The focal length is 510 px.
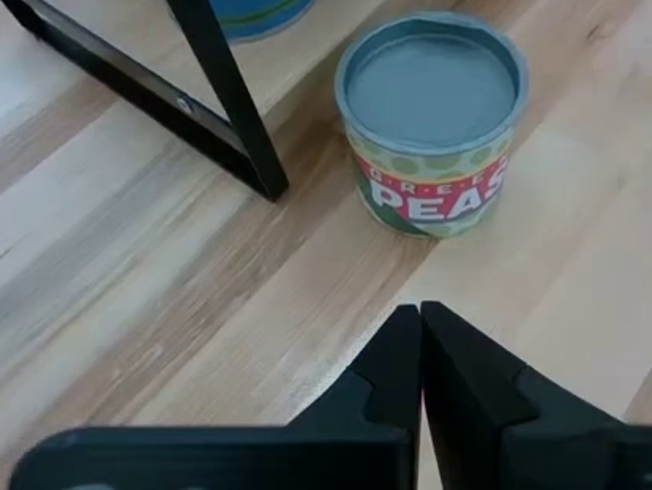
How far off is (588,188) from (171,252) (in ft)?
0.576

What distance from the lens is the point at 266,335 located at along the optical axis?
0.198 metres

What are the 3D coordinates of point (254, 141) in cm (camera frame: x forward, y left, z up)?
(19.0, 2.6, 3.8)

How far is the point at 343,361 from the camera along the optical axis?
0.188 metres

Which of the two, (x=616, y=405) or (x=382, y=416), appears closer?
(x=382, y=416)

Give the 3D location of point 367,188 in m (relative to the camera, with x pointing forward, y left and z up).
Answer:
(0.196, -0.016, 0.022)

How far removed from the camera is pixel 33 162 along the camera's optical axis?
0.258 metres

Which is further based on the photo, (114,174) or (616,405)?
(114,174)

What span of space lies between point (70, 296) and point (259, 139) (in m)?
0.105

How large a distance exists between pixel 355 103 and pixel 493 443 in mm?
137

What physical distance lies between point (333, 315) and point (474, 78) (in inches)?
3.93

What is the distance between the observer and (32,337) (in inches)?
8.45

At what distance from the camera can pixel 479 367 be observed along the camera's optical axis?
7.3 centimetres

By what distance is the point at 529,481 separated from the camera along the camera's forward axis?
0.050 meters

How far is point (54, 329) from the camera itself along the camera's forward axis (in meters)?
0.215

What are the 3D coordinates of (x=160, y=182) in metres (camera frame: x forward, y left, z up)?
(0.239, 0.075, 0.028)

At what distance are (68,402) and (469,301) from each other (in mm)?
155

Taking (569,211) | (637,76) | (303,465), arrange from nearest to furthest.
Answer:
(303,465) → (569,211) → (637,76)

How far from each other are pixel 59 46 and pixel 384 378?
29.6cm

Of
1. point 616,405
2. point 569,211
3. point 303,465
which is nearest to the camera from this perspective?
point 303,465

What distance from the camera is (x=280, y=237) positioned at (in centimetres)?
21.6

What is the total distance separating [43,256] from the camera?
9.12 inches
